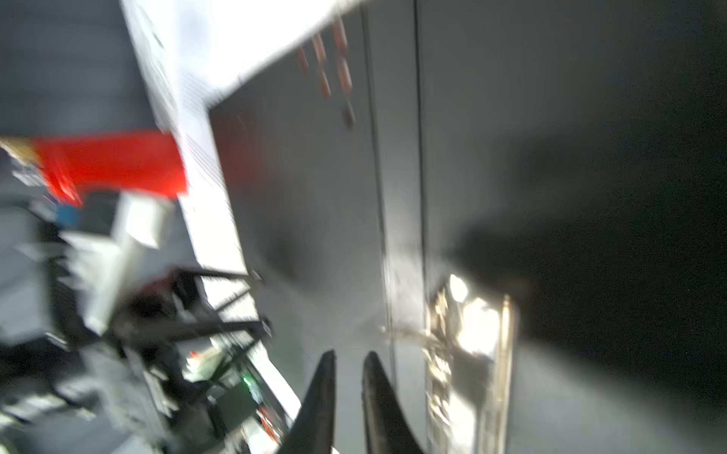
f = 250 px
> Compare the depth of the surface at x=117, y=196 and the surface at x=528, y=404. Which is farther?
the surface at x=117, y=196
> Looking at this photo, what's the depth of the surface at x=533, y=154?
0.071 m
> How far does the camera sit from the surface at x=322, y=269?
0.170 m
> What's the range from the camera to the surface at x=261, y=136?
0.185 m
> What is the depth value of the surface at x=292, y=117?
0.150 m
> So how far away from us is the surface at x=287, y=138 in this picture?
0.160 m
